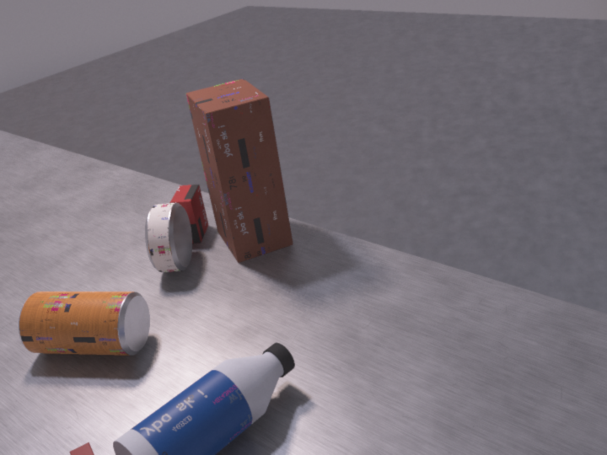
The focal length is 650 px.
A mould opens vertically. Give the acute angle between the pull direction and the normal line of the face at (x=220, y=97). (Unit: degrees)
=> 0
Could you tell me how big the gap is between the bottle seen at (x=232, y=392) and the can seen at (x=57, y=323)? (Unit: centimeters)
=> 11.6
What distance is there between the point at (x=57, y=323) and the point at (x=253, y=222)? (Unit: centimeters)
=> 25.7
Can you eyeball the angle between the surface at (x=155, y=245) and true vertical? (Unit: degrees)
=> 19
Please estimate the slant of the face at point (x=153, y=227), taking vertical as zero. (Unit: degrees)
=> 48
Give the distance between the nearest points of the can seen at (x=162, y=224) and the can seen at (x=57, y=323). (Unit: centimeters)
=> 8.0
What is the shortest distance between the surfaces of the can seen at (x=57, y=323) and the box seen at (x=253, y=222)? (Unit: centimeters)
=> 14.3
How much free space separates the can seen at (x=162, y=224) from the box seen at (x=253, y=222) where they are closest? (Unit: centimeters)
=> 3.7
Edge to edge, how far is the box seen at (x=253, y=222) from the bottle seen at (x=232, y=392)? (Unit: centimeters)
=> 21.6
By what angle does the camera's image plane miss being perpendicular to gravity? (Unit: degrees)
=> 60
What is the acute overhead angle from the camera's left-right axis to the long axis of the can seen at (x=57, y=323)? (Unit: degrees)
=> 10
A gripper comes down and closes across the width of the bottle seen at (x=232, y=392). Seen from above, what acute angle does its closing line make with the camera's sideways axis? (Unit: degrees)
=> 48
